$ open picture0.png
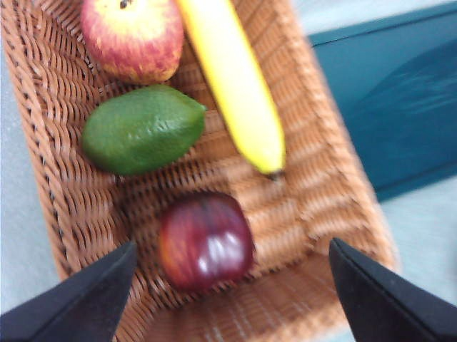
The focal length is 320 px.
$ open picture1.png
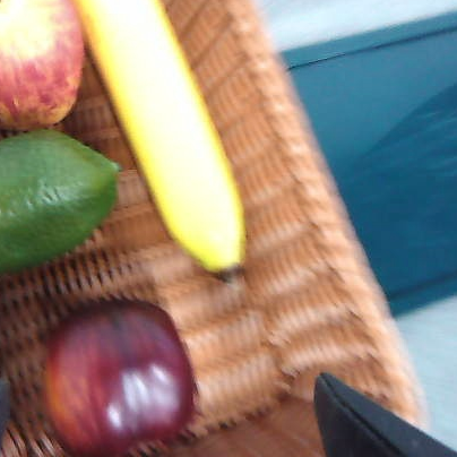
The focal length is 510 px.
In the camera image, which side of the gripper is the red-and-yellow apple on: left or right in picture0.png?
left
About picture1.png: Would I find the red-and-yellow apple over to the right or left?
left
